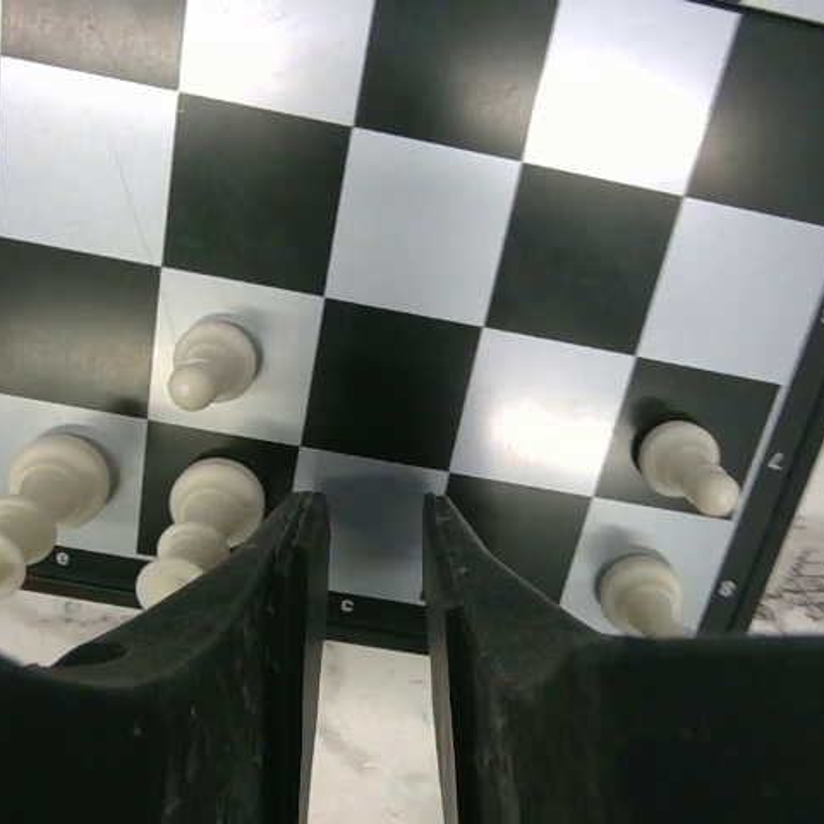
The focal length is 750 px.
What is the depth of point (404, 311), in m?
0.146
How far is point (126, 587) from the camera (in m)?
0.166
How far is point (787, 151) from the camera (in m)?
0.137
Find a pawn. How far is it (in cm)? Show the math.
Position in the image: (215, 356)
Endpoints: (174, 359), (255, 374)
Size in the image = √((255 − 174)² + (374 − 359)²) = 82 px
Actual size ≈ 1.5 cm
Distance from the camera = focal length × actual size / size in the image = 750 × 1.5 / 82 = 13.7 cm
